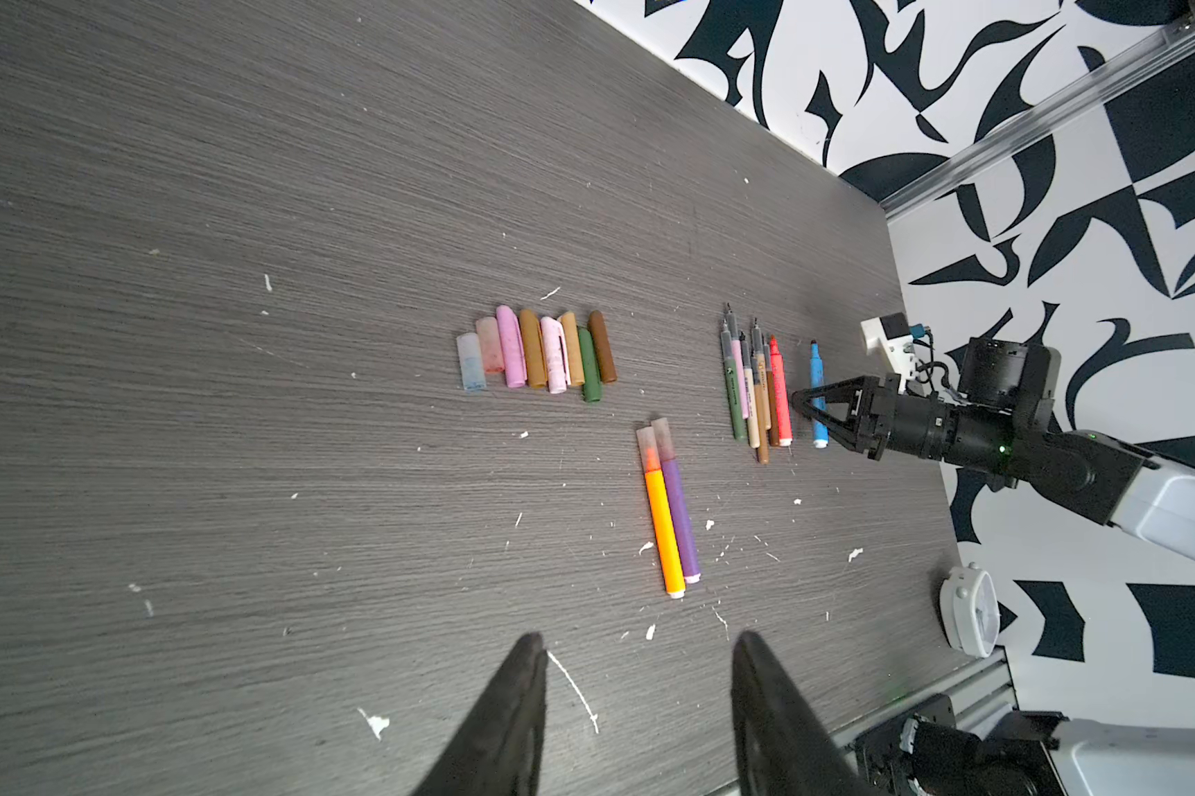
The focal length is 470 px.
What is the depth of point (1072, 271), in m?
0.689
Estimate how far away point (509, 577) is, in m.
0.320
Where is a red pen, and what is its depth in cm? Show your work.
Position in the image: (779, 365)
Edges: (773, 336), (784, 446)
Span in the image = sqrt((784 - 773)^2 + (446 - 336)^2) = 111 px
Real span: about 12.2 cm
Depth = focal length * real span / span in the image = 470 * 12.2 / 111 = 51.7 cm
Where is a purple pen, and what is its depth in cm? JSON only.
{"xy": [658, 425], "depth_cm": 42.5}
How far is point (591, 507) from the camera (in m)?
0.368
